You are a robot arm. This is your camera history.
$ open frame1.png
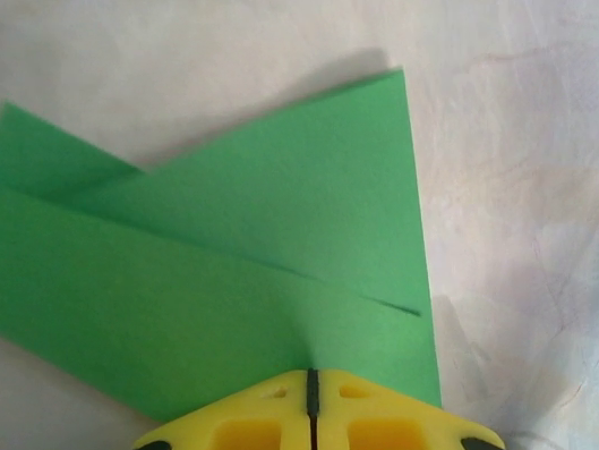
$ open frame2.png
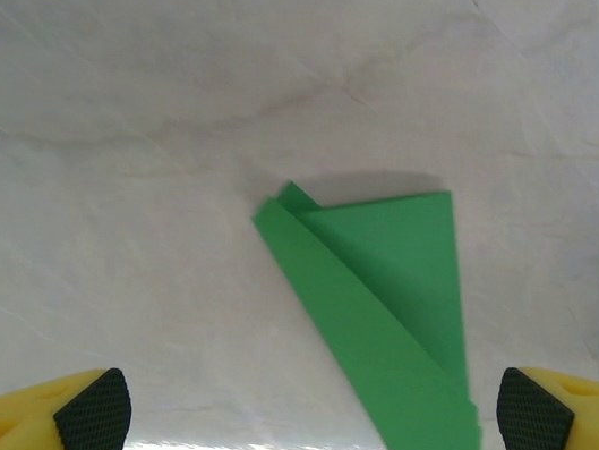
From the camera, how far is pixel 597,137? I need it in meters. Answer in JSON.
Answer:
{"answer_m": 0.205}
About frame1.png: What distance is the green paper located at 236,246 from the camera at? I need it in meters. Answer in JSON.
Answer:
{"answer_m": 0.076}
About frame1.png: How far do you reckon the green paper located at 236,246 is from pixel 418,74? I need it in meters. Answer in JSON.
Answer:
{"answer_m": 0.055}
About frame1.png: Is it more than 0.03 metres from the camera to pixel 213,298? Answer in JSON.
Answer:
{"answer": true}
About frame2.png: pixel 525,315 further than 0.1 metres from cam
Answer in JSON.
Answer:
{"answer": true}
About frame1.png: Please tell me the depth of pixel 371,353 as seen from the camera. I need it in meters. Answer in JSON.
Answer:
{"answer_m": 0.104}
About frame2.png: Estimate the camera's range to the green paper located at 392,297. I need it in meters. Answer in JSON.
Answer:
{"answer_m": 0.187}
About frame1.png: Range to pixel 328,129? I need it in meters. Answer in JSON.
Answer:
{"answer_m": 0.083}
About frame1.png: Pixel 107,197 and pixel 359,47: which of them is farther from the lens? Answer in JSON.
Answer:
{"answer": "pixel 359,47"}
